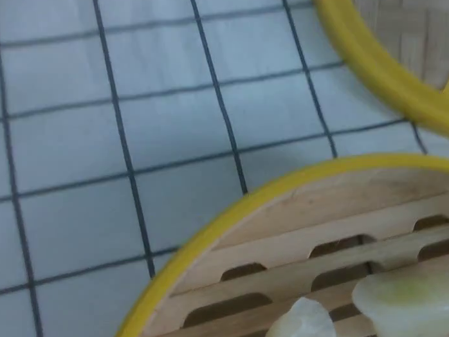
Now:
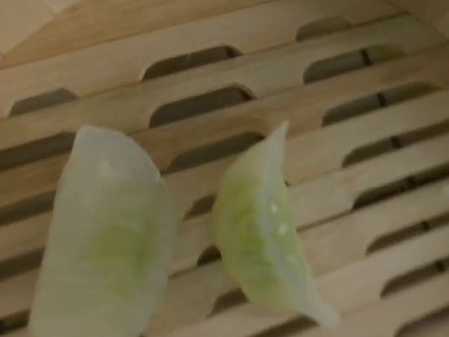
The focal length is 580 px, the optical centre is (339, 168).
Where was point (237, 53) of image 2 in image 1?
[373, 239]
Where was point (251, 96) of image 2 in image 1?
[382, 268]
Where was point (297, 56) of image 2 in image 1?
[414, 241]
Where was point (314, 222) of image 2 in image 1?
out of view
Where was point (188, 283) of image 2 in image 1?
out of view
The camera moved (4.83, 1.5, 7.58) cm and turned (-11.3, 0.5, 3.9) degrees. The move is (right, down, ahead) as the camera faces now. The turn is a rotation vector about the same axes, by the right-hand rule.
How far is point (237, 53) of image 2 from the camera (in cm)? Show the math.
Same point in image 1: (373, 239)
Lens distortion: small
Without the rotation = (373, 239) rotated by (11.3, -0.5, -3.9) degrees = (369, 122)
Shift in x = 369 - 237 = 132 px
Pixels from centre = 369 - 339 = 30 px
Depth = (focal length * move right - pixels from centre * move ahead) / shift = (580 * 4.83 - 30 * 7.58) / 132 = (2801.4 - 227.4) / 132 = 2574 / 132 = 19.5 cm
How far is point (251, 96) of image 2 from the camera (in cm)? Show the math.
Same point in image 1: (382, 268)
Lens distortion: small
Without the rotation = (382, 268) rotated by (11.3, -0.5, -3.9) degrees = (379, 150)
Shift in x = 379 - 251 = 128 px
Pixels from centre = 379 - 339 = 40 px
Depth = (focal length * move right - pixels from centre * move ahead) / shift = (580 * 4.83 - 40 * 7.58) / 128 = (2801.4 - 303.2) / 128 = 2498.2 / 128 = 19.5 cm
